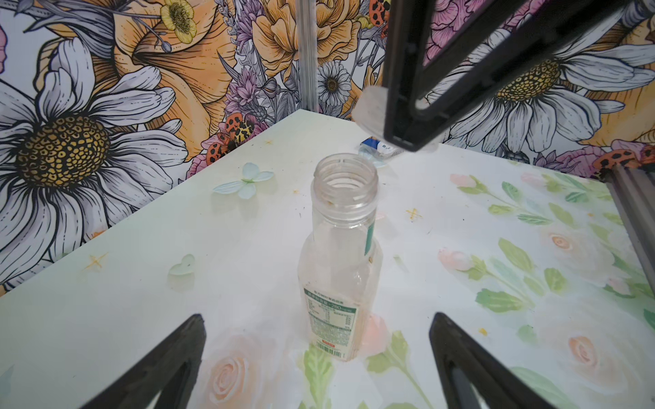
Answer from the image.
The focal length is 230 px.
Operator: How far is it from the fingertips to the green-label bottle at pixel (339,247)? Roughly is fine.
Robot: 5 centimeters away.
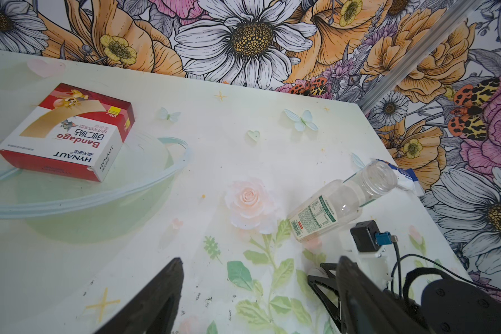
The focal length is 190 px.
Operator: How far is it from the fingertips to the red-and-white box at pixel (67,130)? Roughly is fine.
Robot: 35 centimeters away.
